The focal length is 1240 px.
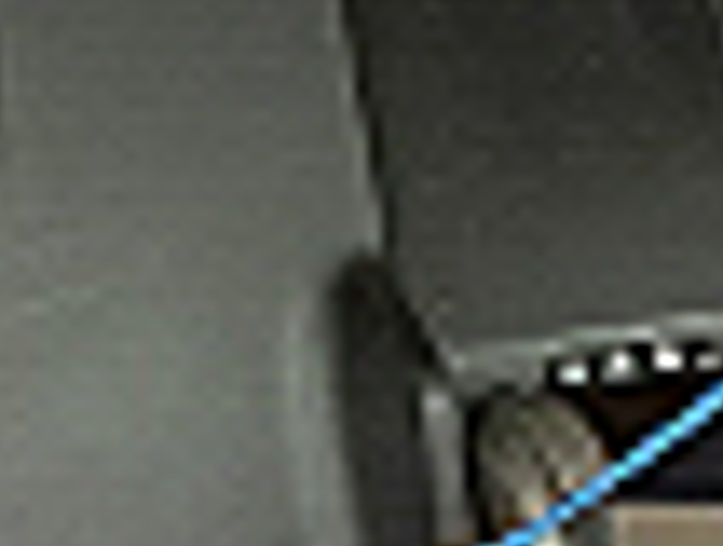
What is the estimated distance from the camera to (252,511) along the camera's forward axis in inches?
16.19

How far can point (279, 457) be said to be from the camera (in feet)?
1.359

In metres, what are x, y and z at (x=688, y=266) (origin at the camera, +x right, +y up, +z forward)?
(0.134, 0.003, 0.495)

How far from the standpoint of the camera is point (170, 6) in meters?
0.446

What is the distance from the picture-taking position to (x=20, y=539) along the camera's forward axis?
40.4cm

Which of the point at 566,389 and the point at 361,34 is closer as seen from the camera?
the point at 566,389

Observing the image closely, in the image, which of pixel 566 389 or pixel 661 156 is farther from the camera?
pixel 661 156

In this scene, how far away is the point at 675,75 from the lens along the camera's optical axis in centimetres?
52.0

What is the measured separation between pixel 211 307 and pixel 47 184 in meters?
0.069

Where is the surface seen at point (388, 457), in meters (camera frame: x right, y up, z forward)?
(0.010, -0.061, 0.411)

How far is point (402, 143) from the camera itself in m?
0.483

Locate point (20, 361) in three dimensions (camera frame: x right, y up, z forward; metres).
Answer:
(-0.110, -0.029, 0.413)

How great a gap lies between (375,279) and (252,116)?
0.073 m

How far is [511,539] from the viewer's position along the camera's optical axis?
1.101 feet

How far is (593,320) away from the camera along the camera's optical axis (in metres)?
0.475

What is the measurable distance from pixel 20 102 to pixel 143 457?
12.8 centimetres

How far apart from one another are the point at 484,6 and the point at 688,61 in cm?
9.3

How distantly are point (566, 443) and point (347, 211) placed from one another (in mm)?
127

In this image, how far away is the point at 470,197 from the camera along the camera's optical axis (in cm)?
48.0

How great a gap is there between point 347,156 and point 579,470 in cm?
15.4
